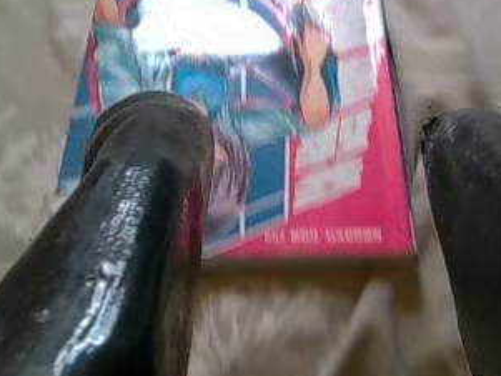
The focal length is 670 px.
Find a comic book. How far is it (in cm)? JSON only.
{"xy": [243, 15], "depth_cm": 29.9}
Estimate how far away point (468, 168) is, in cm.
8.4
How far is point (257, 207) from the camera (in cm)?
24.6
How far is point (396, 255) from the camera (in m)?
0.240
